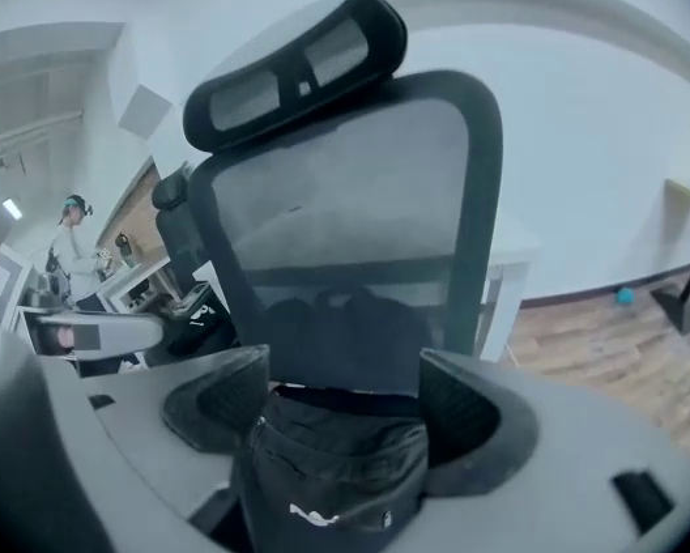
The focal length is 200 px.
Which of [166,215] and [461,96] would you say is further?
[166,215]

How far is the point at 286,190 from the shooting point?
29.5 centimetres

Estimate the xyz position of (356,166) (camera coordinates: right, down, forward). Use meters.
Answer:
(0.016, -0.153, 0.250)

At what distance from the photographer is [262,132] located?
24.2cm

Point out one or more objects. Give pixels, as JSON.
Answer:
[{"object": "bag", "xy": [329, 486]}, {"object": "person", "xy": [75, 251]}]

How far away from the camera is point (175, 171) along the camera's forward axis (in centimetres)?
68.3

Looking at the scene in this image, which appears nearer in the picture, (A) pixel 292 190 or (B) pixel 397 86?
(B) pixel 397 86

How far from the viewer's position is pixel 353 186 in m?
0.265

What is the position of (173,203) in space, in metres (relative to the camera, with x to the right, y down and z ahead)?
(-0.867, -0.349, 0.752)

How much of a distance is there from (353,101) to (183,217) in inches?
39.37

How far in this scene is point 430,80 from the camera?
16.4cm

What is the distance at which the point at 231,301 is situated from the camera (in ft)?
1.264

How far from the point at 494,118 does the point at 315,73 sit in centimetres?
24.0

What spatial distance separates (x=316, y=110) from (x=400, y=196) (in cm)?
17.1

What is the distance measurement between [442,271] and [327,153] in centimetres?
23.9

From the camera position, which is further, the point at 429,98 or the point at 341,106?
the point at 341,106

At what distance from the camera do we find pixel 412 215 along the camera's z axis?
10.06 inches

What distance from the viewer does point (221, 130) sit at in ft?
0.781
